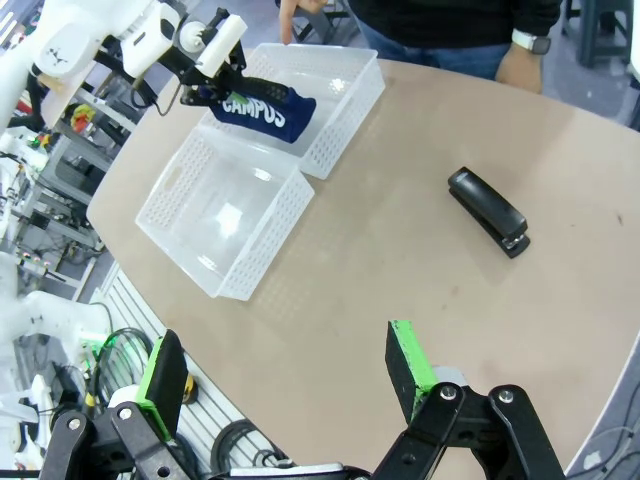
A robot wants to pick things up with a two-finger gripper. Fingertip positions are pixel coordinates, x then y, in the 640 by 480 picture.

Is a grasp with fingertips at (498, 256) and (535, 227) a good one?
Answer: No

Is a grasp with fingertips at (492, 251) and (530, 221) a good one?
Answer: No

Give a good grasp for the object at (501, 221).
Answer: [[468, 222], [503, 193]]

